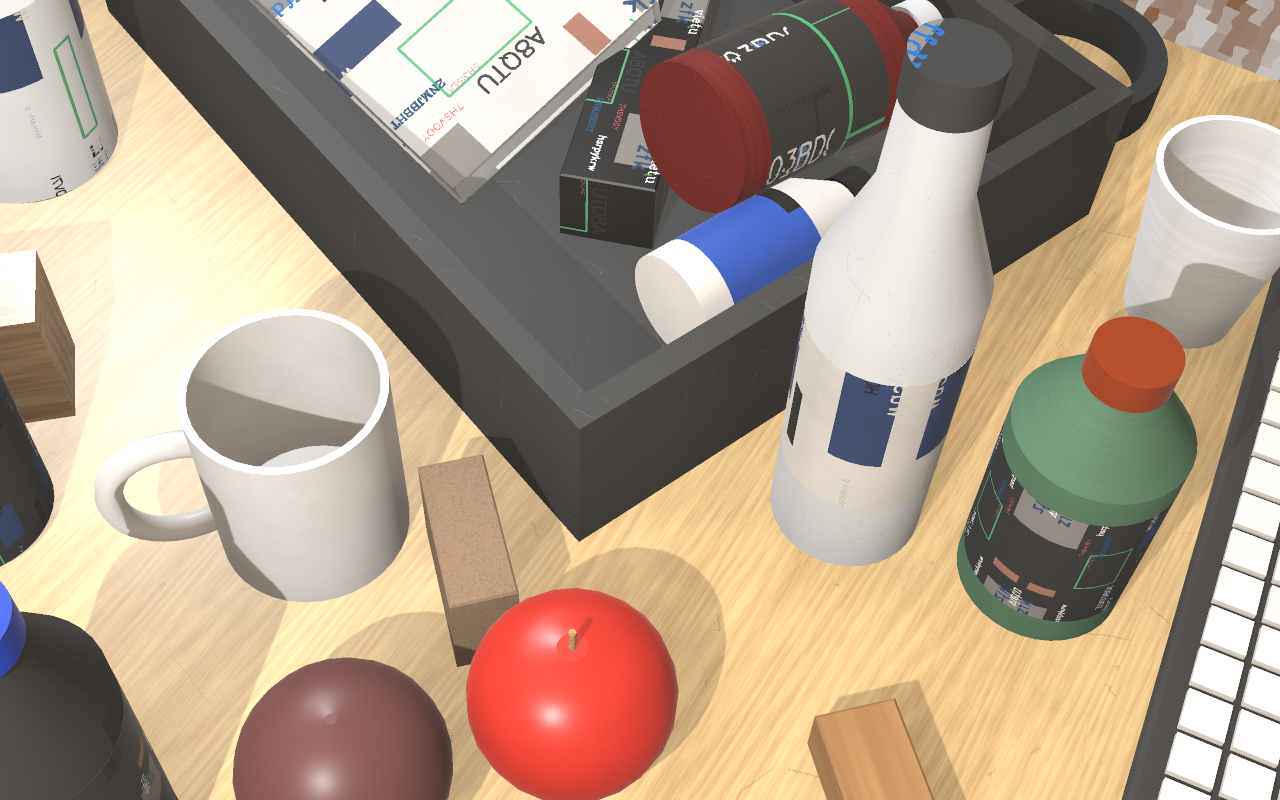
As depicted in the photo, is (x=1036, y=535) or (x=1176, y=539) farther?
(x=1176, y=539)

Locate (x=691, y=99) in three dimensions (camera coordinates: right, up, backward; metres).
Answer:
(0.021, 0.122, -0.624)

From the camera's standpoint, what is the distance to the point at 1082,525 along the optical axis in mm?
522

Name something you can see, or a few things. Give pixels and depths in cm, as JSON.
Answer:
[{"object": "bottle", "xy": [894, 311], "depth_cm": 48.6}]

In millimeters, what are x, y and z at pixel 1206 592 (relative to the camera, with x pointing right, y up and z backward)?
(215, -73, -583)

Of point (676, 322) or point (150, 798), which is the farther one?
point (676, 322)

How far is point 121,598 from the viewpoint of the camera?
1.908ft

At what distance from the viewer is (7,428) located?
1.805 ft

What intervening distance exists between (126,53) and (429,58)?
6.70 inches

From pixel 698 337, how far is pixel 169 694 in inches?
9.17

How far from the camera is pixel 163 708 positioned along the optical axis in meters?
0.555

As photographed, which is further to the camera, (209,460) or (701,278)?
(701,278)

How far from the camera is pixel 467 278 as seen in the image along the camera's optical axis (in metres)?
0.585

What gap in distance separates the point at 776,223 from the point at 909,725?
0.697 ft

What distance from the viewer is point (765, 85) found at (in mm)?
618

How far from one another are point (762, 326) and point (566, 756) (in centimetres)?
18.2

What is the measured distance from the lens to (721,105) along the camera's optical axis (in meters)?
0.610

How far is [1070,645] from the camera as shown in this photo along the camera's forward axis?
1.914 ft
